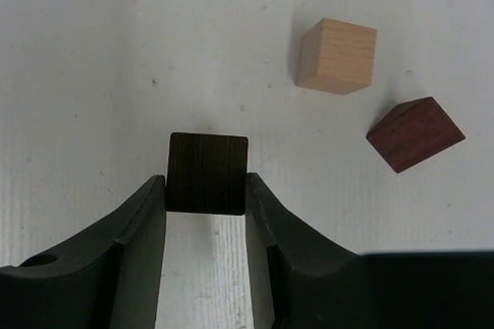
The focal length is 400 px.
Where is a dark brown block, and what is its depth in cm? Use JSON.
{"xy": [208, 165], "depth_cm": 14.8}
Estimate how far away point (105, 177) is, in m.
0.200
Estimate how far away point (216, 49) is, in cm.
21.3
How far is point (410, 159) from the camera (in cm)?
21.9
